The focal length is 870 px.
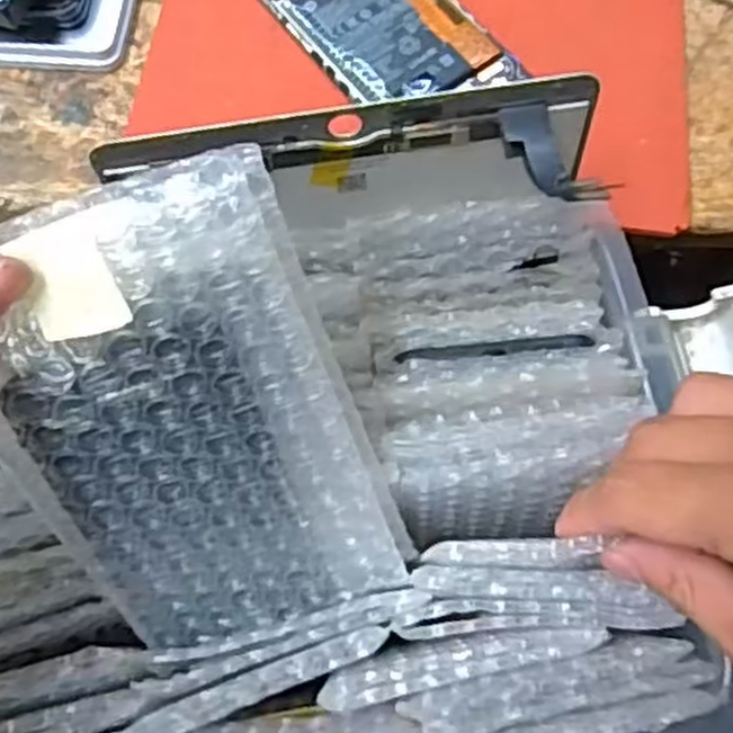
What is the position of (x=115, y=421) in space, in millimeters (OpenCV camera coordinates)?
(-70, 14, 243)

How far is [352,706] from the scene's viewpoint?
28.6cm

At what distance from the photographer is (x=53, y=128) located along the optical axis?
39.1 cm

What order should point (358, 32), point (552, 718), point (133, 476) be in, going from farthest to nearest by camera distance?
1. point (358, 32)
2. point (552, 718)
3. point (133, 476)

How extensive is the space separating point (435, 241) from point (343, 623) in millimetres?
137

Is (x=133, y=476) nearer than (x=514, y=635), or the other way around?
(x=133, y=476)

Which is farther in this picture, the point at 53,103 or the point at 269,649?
the point at 53,103

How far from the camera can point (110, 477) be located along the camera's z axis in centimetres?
25.6

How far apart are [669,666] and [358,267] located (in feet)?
0.538

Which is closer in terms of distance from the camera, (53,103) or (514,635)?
(514,635)

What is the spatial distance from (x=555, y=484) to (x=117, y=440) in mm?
152

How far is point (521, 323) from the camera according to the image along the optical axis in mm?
321

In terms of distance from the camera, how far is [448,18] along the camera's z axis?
15.36 inches

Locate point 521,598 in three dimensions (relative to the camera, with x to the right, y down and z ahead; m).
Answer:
(0.050, 0.073, 0.299)

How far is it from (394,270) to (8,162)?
19.2 cm

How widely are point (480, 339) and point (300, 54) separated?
169 mm

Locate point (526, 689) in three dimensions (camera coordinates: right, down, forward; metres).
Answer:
(0.050, 0.099, 0.292)

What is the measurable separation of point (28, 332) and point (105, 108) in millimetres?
206

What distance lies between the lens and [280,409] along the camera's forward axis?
10.08 inches

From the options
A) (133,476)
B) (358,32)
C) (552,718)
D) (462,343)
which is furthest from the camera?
(358,32)

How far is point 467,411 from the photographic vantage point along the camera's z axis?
0.312m

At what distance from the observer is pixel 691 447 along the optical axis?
27.0 cm

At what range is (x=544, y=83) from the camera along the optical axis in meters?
0.269
